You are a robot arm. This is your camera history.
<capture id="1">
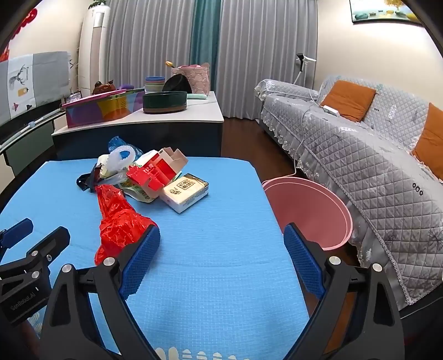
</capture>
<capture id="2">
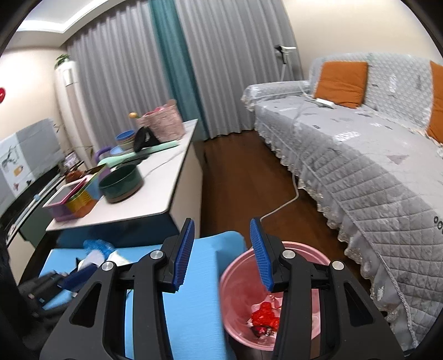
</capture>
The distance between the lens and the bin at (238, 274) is 35.0 cm.
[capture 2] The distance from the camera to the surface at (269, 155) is 141.4 cm.
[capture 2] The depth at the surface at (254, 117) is 205.9 cm.
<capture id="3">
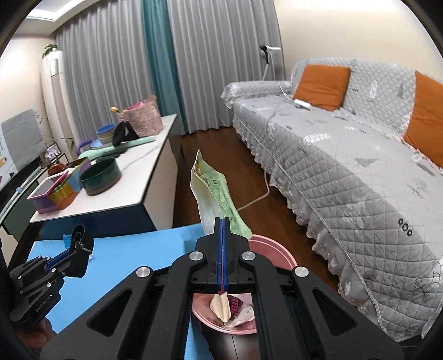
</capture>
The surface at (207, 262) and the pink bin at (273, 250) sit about 35.5 cm from each other.
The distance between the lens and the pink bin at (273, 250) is 38.2 cm.
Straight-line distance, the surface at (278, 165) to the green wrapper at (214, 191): 71.8 cm.
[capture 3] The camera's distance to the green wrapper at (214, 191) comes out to 14.3 cm.
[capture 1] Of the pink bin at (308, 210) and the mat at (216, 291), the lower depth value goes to the mat.
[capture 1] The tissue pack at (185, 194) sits 27.2 cm from the camera.
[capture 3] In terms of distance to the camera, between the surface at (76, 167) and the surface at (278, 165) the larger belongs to the surface at (278, 165).
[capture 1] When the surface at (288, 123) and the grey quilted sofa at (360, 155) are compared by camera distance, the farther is the surface at (288, 123).
